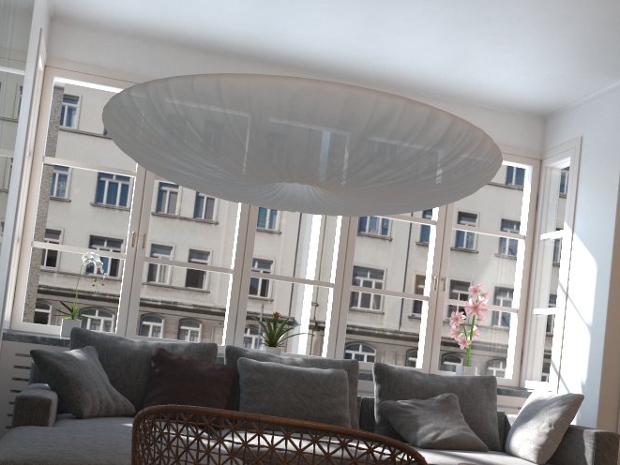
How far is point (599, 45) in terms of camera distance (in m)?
4.80

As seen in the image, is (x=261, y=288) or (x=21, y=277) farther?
(x=261, y=288)

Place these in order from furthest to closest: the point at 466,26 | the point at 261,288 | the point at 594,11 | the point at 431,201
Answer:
the point at 261,288, the point at 466,26, the point at 594,11, the point at 431,201

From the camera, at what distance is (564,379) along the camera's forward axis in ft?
17.4

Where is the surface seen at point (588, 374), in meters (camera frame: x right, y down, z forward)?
(1.72, 0.87, 5.06)

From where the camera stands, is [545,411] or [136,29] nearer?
[545,411]

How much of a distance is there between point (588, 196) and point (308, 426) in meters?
4.29

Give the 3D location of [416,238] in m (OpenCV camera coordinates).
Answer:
(7.16, 0.44, 55.82)

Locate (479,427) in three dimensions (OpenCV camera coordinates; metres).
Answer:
(1.02, 1.17, 4.90)

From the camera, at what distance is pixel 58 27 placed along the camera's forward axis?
5.31 metres

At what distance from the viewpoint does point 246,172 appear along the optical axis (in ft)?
9.32

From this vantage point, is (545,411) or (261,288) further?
(261,288)

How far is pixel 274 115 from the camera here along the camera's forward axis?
249cm

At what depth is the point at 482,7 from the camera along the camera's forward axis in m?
4.51

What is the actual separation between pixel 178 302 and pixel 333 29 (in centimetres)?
5579

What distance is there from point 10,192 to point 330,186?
2103 millimetres

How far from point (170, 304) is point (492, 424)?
184ft

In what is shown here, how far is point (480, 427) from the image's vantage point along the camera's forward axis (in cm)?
491

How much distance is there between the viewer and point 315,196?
3.24 metres

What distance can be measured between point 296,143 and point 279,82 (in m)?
0.22

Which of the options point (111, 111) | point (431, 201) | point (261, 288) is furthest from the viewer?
point (261, 288)

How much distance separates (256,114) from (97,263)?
283cm

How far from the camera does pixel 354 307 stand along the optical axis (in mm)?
55658
